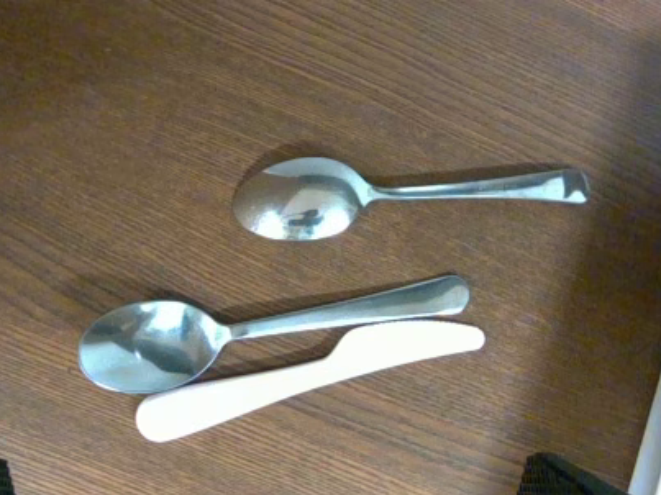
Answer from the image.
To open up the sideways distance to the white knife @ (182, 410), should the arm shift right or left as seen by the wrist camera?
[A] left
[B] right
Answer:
[B]
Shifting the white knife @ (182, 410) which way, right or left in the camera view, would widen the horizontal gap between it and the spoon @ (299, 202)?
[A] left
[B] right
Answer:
[A]
